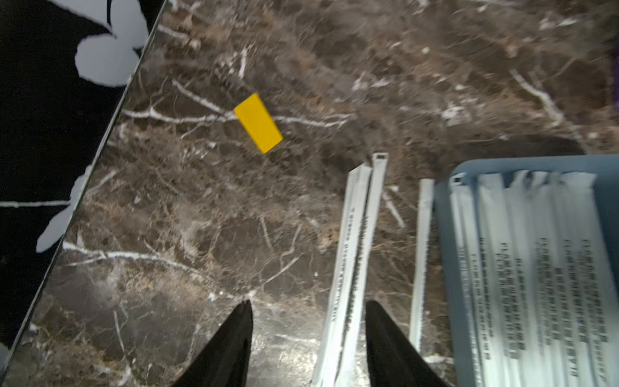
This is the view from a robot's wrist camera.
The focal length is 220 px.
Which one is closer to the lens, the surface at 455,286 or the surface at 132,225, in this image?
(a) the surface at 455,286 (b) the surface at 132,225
a
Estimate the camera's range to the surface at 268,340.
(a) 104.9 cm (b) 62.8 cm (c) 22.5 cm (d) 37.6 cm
c
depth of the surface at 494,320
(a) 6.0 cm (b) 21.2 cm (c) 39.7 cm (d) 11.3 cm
b
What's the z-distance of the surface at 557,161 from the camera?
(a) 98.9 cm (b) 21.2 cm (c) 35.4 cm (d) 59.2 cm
b
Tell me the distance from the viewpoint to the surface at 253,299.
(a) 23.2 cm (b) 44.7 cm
a
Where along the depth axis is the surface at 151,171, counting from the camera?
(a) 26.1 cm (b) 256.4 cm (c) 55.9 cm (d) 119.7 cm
a
